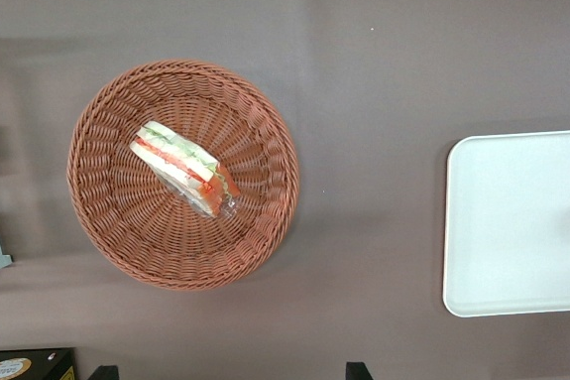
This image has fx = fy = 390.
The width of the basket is 11.6 inches.
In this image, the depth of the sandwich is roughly 17.1 inches.
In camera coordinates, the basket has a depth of 21.2 inches.
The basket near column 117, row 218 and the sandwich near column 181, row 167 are 6.4 inches apart.
